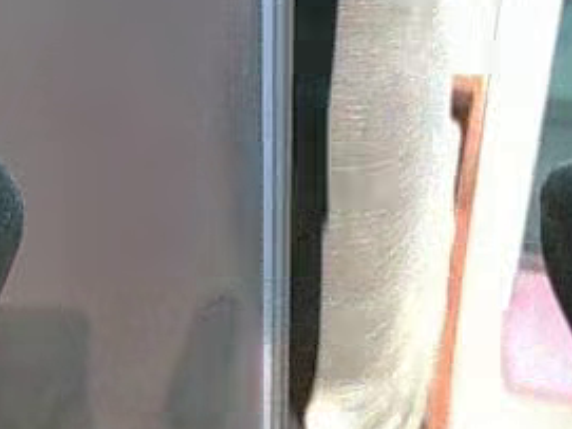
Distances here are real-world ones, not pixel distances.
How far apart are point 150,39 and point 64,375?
159 millimetres

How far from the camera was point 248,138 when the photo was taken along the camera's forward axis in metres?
0.264

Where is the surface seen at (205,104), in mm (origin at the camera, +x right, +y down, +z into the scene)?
(-25, -34, 262)

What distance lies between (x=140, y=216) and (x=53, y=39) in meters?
0.068

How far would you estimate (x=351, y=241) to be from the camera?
0.284 m

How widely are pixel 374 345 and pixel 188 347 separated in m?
0.067

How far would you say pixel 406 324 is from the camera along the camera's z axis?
332mm

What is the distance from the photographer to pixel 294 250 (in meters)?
0.287

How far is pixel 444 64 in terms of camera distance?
0.908 feet

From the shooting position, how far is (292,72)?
0.249m

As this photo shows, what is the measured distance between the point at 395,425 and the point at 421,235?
0.074 m

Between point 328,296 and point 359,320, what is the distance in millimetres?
16

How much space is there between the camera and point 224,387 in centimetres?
32.9

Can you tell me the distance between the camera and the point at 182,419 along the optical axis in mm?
345

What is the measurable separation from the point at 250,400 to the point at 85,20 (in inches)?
6.09

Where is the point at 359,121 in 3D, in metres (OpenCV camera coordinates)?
(0.022, -0.028, 0.259)

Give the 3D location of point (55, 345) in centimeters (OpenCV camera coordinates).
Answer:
(-9.1, 5.1, 34.1)

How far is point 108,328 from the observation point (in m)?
0.328
